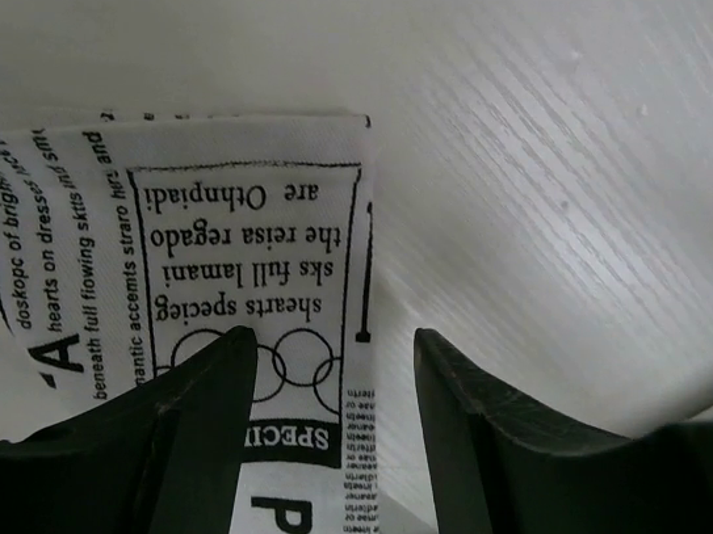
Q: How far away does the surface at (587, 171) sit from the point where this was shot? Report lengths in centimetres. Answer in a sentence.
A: The depth of the surface at (587, 171) is 14.7 cm.
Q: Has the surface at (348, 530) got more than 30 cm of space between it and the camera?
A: No
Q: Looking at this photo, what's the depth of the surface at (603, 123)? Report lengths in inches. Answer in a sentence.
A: Along the camera's viewing axis, the surface at (603, 123) is 5.6 in out.
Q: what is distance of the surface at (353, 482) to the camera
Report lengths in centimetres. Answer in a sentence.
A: In camera coordinates, the surface at (353, 482) has a depth of 16.8 cm.
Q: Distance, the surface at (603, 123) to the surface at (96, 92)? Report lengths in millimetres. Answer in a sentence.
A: The vector from the surface at (603, 123) to the surface at (96, 92) has a length of 136 mm.
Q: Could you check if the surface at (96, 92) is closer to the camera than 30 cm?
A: Yes
